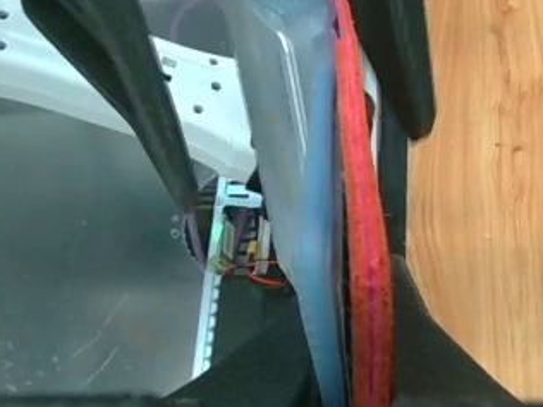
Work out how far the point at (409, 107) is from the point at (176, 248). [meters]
0.431 m.
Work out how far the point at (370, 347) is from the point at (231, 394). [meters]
0.020 m.
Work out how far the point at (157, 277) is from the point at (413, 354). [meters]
0.501 m.
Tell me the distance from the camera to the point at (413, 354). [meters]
0.091 m.
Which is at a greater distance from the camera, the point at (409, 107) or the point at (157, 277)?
The point at (157, 277).
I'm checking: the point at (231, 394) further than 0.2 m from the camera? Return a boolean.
False
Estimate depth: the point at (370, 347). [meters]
0.092 m.
